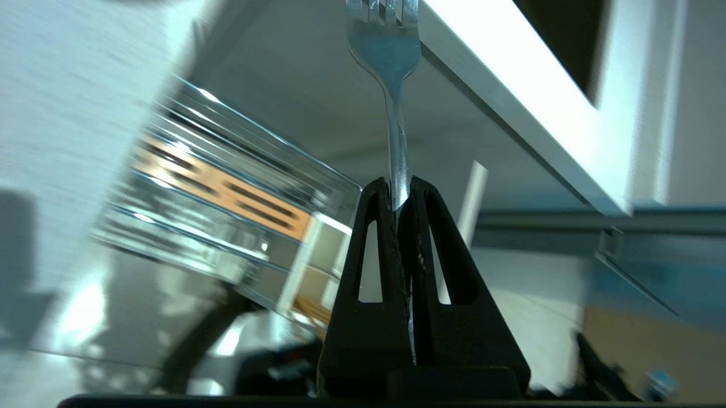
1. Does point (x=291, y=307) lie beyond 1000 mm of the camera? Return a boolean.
False
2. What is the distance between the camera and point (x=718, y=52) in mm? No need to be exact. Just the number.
578
